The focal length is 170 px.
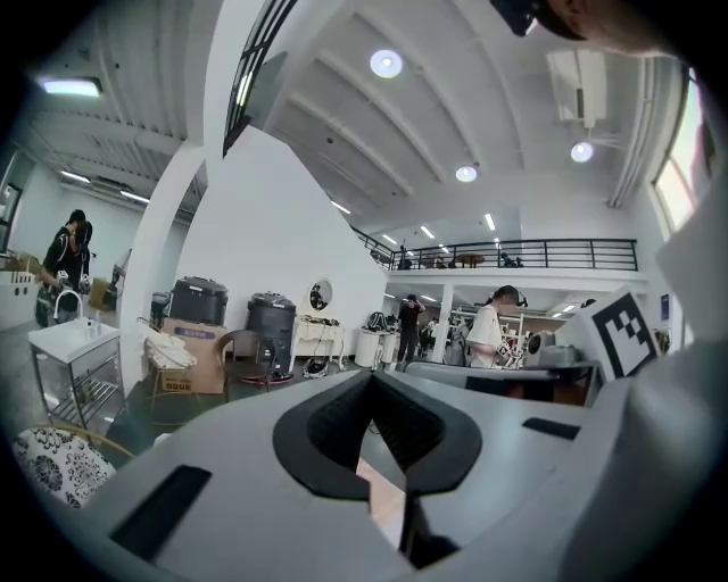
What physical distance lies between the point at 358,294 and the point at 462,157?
17.668ft

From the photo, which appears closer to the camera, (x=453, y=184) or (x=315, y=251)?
(x=315, y=251)

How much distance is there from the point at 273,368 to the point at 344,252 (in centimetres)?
235.2

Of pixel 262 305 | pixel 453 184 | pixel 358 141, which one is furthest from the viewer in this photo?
pixel 453 184

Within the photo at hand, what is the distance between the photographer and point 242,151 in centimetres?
183.4

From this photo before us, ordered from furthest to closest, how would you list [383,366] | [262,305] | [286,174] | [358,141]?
1. [358,141]
2. [383,366]
3. [286,174]
4. [262,305]

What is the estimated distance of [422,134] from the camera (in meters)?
3.869

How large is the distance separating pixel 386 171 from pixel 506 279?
16.896 ft

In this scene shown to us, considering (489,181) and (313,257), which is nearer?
(313,257)

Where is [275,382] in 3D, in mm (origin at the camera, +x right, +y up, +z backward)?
(-1072, -1090, -1735)

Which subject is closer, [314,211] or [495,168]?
[314,211]

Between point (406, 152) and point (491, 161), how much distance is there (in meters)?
2.738

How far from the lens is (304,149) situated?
479.3 cm

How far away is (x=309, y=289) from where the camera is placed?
2848mm

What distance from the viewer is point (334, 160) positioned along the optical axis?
5.301m

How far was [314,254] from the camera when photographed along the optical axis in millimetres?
2875

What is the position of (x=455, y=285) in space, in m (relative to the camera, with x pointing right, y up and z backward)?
(2.643, 0.116, -4.830)

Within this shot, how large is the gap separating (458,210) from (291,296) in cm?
616.7

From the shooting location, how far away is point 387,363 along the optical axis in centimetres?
386.7

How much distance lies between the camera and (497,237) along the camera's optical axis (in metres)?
6.780

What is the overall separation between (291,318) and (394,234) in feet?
25.871

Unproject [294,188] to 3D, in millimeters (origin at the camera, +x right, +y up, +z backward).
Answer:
(-1221, 1698, -2498)

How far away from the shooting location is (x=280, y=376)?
1864mm
